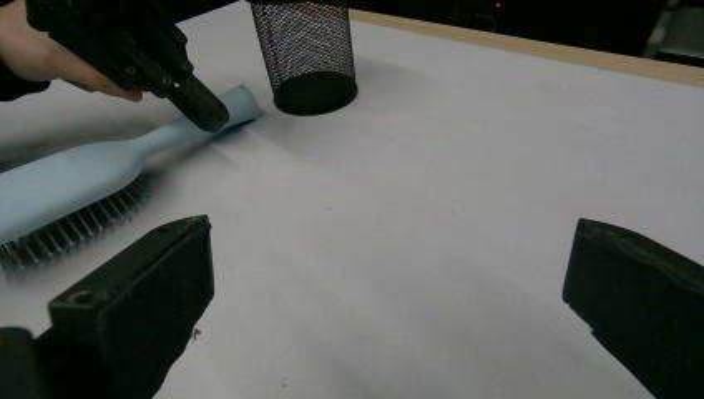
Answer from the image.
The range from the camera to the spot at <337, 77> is 12.6 inches.
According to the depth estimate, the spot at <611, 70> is 13.0 inches from the camera.
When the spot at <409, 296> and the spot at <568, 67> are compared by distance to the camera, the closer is the spot at <409, 296>.
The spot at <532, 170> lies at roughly 9.4 inches from the camera.
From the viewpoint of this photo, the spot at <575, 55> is 15.3 inches away.
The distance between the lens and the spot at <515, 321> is 6.5 inches.
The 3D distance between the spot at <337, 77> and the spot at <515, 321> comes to 9.5 inches.
